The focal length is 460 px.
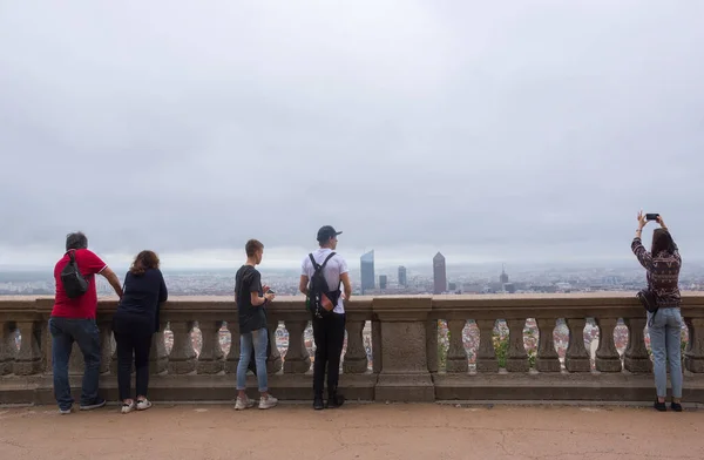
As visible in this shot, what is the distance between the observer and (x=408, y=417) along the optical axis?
4.64 meters

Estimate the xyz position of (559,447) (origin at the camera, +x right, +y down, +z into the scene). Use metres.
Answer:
(1.73, 1.82, 3.88)

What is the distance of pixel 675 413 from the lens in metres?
4.61

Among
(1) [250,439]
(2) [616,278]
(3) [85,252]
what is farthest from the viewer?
(2) [616,278]

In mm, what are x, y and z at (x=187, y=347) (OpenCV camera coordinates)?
(-1949, 1394, 5484)

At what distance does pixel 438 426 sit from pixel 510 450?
74 centimetres

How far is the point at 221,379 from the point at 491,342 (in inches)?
123

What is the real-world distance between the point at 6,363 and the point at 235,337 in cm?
284

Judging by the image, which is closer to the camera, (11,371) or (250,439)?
(250,439)

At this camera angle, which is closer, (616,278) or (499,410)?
(499,410)

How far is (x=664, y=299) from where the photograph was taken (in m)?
4.66

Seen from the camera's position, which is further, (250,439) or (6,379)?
(6,379)

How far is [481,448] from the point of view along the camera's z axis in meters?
3.89

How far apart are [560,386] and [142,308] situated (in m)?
4.59

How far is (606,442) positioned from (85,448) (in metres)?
4.49

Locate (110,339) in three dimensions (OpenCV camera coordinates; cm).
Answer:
(-292, 133, 561)

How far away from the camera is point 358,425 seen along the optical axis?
14.6 ft

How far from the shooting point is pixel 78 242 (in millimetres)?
5145

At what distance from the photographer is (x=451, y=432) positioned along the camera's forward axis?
4242mm

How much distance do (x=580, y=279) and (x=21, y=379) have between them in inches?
636

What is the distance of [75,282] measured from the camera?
4.84 m

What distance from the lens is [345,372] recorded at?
5324 millimetres

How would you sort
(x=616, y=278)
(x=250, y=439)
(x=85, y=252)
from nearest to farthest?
1. (x=250, y=439)
2. (x=85, y=252)
3. (x=616, y=278)
